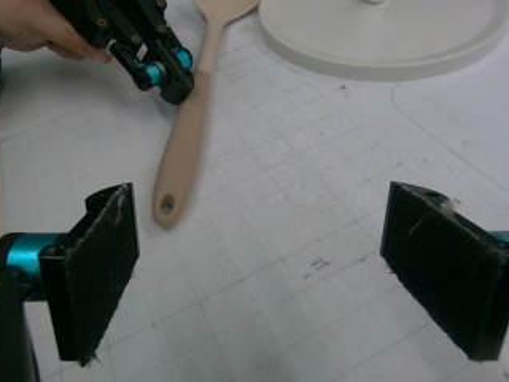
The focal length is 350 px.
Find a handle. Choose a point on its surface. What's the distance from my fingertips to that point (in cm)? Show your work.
Where the fingertips would meet: at (251, 210), depth ≈ 11.2 cm
Handle: at (175, 172), depth ≈ 20.9 cm
Ahead = object depth - fingertip depth = 20.9 - 11.2 = 9.7 cm
Right of the fingertips ≈ -3.8 cm
Down from the fingertips ≈ -1.7 cm
Distance = √(ahead² + right² + down²) = √(9.7² + (-3.8)² + (-1.7)²) = 10.6 cm
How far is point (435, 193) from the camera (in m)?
0.088
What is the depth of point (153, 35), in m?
0.250
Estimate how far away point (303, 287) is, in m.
0.171
